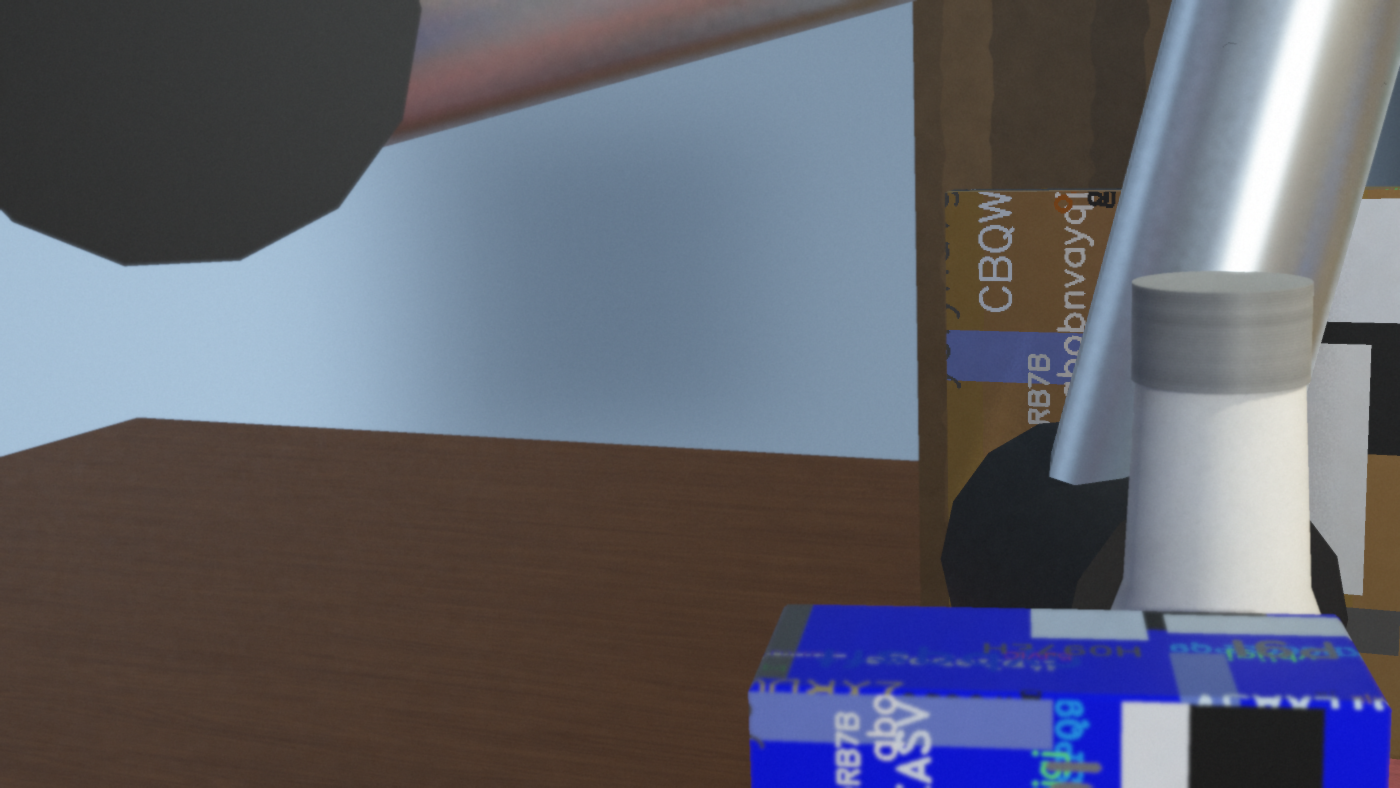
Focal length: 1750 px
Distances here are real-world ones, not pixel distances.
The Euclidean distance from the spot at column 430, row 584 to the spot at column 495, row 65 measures 383.4 centimetres.
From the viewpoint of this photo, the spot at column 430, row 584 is 408.8 centimetres away.
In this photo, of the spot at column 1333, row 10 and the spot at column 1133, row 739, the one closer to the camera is the spot at column 1133, row 739.
